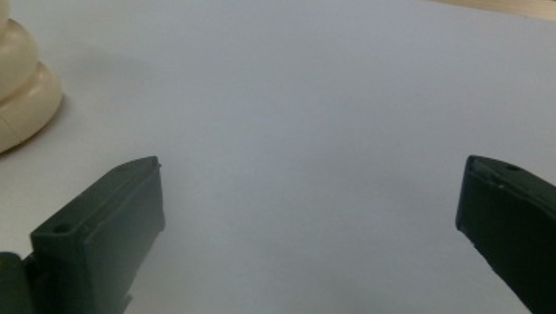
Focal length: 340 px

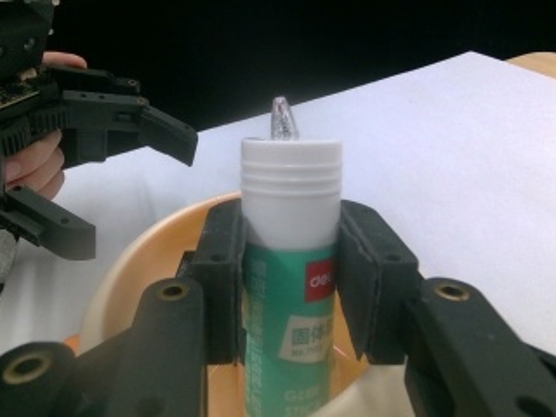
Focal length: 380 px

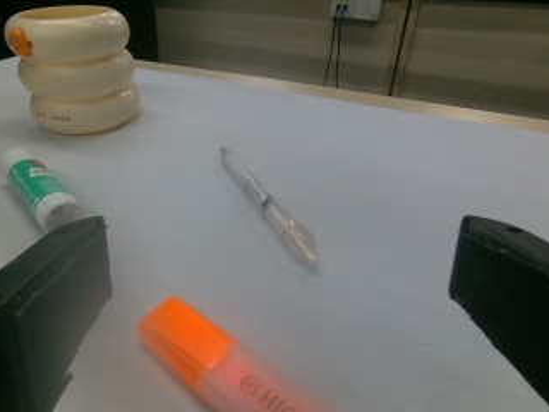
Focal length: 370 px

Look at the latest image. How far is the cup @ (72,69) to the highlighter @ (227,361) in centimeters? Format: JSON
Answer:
{"result_cm": 28}
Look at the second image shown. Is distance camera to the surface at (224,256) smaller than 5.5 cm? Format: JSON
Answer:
{"result": false}
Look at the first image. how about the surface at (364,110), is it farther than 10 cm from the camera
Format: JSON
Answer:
{"result": true}
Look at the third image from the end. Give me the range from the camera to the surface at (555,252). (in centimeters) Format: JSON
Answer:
{"result_cm": 7}
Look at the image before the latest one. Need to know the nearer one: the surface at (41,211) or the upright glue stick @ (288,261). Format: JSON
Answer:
{"result": "upright glue stick @ (288,261)"}
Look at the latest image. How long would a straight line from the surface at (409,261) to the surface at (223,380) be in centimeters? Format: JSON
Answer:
{"result_cm": 13}
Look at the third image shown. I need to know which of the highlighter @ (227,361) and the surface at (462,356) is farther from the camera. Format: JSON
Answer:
{"result": "surface at (462,356)"}
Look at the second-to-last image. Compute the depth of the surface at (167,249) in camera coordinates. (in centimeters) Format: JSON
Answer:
{"result_cm": 13}
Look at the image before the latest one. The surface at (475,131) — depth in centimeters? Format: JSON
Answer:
{"result_cm": 32}
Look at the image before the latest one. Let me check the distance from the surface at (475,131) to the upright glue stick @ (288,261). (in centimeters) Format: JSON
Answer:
{"result_cm": 29}
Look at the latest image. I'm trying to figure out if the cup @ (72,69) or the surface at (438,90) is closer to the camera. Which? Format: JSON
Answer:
{"result": "cup @ (72,69)"}
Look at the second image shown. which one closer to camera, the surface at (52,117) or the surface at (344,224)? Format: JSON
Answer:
{"result": "surface at (344,224)"}
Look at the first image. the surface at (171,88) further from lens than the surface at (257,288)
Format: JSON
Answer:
{"result": true}
